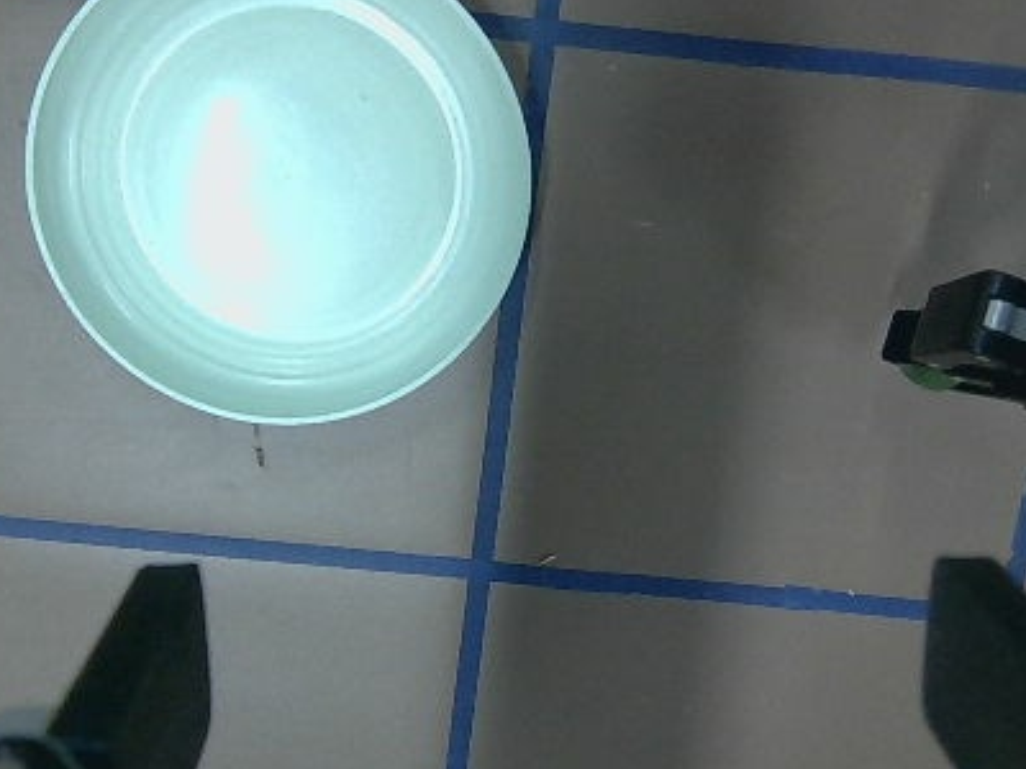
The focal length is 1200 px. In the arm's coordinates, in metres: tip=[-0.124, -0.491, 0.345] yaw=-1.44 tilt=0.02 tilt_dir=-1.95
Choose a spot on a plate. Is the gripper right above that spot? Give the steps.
Plate: at (278, 160)
Going straight down, the gripper lands at: (507, 221)
Offset right in the image ~ -0.091 m
Offset up in the image ~ 0.025 m
Image right, in the arm's axes = (cos(yaw), sin(yaw)) = (cos(-1.44), sin(-1.44)) = (0.130, -0.991)
Image up, in the arm's axes = (-sin(yaw), cos(yaw)) = (0.991, 0.130)
Move = offset right * image right + offset up * image up = -0.091 * (0.130, -0.991) + 0.025 * (0.991, 0.130) = (0.013, 0.093) m
Target = tip + move = (-0.124, -0.491) + (0.013, 0.093) = (-0.111, -0.398) m
Length of the move = sqrt(0.013**2 + 0.093**2) = 0.094 m
Lined up (within 0.02 m)? 0.094 >= 0.02, so no
